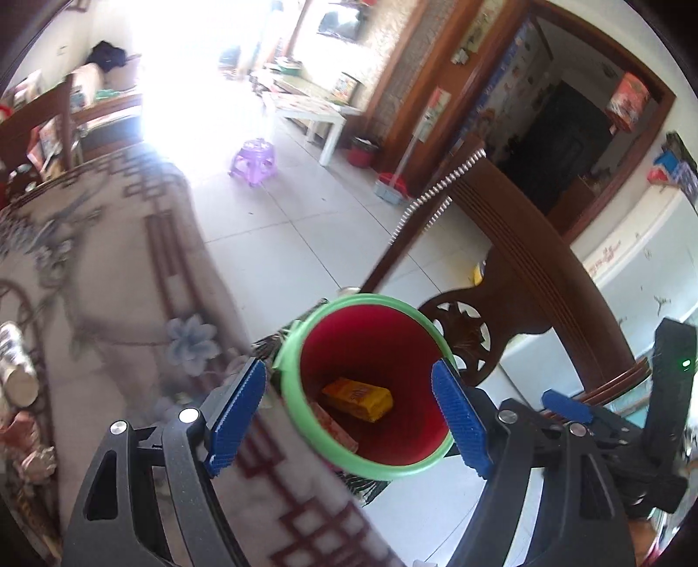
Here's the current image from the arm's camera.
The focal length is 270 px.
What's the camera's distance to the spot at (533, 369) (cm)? 123.8cm
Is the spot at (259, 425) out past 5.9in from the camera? Yes
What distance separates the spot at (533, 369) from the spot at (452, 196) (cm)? 139.4cm
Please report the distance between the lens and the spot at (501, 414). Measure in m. 0.071m
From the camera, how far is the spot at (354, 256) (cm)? 149.7cm
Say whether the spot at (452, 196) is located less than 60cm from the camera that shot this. Yes
